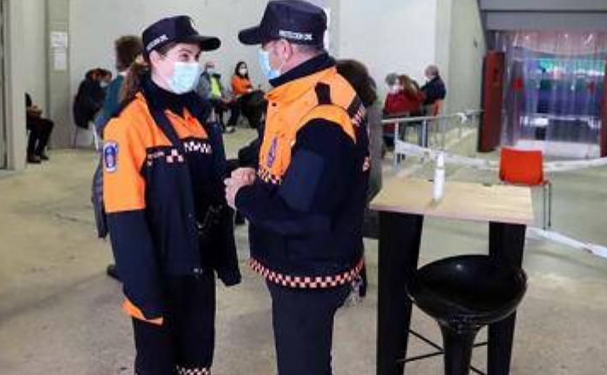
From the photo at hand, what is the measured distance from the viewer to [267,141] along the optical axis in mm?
2238

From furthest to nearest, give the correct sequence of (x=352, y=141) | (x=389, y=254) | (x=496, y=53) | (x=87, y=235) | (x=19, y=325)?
(x=496, y=53), (x=87, y=235), (x=19, y=325), (x=389, y=254), (x=352, y=141)

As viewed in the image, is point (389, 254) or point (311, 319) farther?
point (389, 254)

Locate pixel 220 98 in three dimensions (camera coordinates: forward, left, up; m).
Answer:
(11.92, 1.29, 1.39)

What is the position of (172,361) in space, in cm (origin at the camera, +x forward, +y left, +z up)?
(247, 42, -56)

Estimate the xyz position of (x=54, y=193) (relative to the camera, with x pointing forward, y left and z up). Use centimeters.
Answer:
(701, 232, -5)

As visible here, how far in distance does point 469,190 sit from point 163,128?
1320 mm

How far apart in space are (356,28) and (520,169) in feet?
23.6

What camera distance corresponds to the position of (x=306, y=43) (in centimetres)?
221

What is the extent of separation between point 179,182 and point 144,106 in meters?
0.26

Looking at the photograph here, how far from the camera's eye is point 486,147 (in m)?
14.9

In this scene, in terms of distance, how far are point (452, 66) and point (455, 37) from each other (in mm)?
466

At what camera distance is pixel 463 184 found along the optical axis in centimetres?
320

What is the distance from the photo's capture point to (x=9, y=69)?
7725mm

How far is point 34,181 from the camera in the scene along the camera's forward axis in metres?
7.53

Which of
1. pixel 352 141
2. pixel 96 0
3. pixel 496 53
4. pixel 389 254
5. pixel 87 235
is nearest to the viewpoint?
pixel 352 141

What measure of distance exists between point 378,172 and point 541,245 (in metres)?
2.44

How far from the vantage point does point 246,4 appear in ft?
43.0

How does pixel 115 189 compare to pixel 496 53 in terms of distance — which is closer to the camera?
pixel 115 189

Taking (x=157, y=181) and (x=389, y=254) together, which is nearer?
(x=157, y=181)

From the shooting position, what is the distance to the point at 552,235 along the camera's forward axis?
4.89 m

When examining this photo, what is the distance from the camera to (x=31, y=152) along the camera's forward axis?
8736 mm

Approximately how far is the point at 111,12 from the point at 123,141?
8.46 meters
